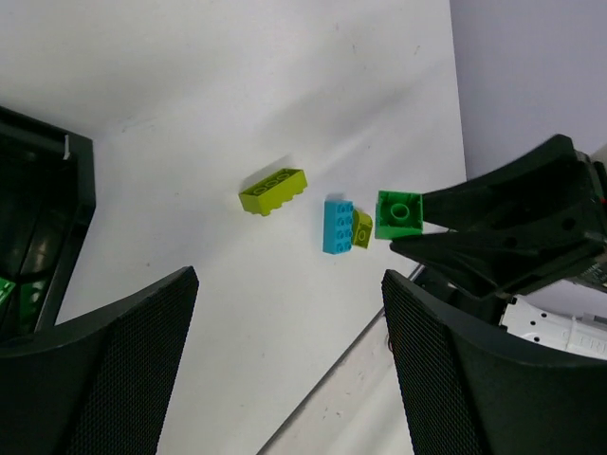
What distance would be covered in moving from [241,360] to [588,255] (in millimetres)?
320

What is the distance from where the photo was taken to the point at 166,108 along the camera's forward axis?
0.295m

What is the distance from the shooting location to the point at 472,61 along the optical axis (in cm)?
64.4

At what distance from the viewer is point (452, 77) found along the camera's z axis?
2.024 ft

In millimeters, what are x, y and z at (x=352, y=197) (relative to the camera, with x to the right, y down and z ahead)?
(65, -42, 480)

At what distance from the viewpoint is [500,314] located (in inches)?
20.77

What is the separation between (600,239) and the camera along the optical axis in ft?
0.626

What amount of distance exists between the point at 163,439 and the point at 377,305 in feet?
1.134

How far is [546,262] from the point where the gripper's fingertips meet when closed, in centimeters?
16.9

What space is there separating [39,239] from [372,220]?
1.183 ft

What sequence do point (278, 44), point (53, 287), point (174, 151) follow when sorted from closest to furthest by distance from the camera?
1. point (53, 287)
2. point (174, 151)
3. point (278, 44)

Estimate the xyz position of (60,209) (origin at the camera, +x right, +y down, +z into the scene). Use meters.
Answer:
(-0.152, -0.013, 0.231)

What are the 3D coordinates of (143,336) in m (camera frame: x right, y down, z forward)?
(-0.044, 0.030, 0.103)

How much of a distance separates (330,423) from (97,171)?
45.5 cm

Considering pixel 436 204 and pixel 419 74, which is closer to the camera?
pixel 436 204

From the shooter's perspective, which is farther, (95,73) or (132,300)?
(95,73)

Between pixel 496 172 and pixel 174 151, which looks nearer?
pixel 496 172

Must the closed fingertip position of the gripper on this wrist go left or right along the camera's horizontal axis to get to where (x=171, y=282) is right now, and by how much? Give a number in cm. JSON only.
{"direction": "left", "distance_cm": 3.8}

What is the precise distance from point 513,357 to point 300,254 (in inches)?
14.52

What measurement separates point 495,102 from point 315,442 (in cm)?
63.5

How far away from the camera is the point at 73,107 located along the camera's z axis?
0.250 meters

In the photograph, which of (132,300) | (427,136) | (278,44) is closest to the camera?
(132,300)

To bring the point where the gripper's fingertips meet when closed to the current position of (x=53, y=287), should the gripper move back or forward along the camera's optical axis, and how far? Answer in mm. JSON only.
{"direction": "forward", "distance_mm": 45}

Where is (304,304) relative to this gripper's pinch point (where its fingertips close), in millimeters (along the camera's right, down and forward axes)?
(9, 73, 302)

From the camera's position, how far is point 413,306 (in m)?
0.108

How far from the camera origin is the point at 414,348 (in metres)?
0.106

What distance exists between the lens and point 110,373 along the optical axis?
3.36 inches
